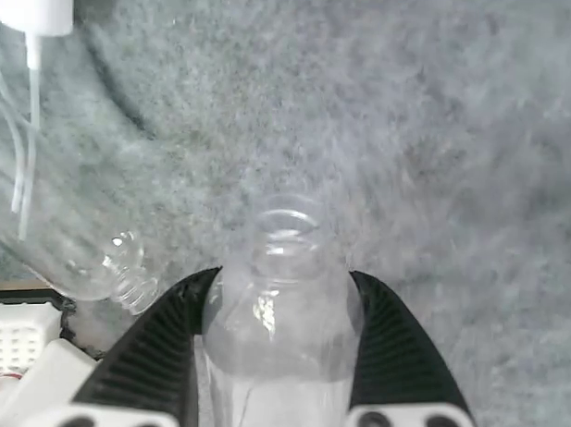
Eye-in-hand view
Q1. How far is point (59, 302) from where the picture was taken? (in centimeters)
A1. Approximately 22.9 cm

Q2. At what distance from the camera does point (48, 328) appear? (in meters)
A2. Approximately 0.227 m

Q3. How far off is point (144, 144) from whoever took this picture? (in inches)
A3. Approximately 7.0 in

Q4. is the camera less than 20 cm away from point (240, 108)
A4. Yes

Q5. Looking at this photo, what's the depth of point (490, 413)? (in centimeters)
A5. Approximately 22.4 cm

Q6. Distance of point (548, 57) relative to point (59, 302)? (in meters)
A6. Approximately 0.251 m

